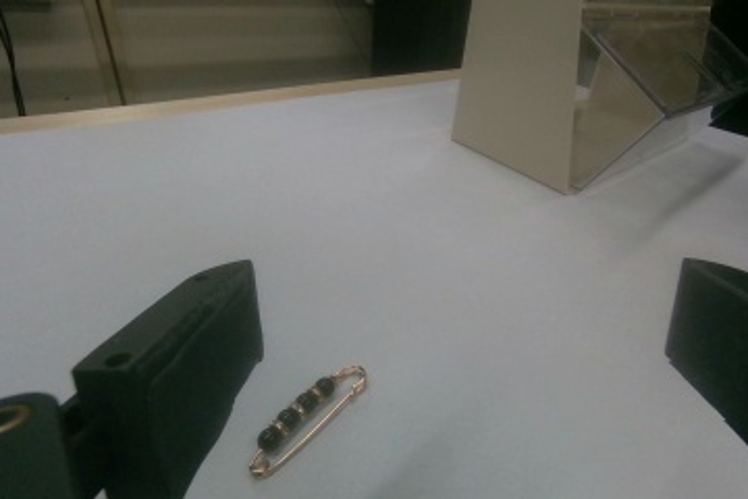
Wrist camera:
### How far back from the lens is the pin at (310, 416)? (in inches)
6.6 inches

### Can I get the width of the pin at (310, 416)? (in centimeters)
1.4 centimeters

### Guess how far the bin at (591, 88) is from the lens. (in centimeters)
31.8 centimeters

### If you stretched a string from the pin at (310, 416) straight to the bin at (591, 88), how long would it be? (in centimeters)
28.3 centimeters

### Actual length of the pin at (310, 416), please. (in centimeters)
5.5 centimeters

